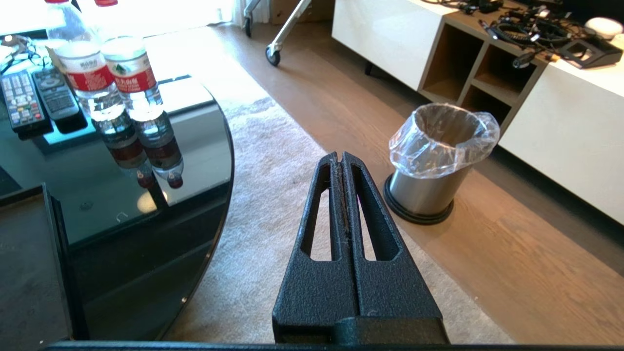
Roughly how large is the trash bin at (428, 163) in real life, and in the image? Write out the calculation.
Real size ~ 36.3 cm
Endpoints: (396, 213), (464, 109)
Size in pixels = sqrt((464 - 396)**2 + (213 - 109)**2) = 124 px
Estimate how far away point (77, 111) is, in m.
0.53
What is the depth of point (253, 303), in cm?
80.7
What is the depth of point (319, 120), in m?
1.34
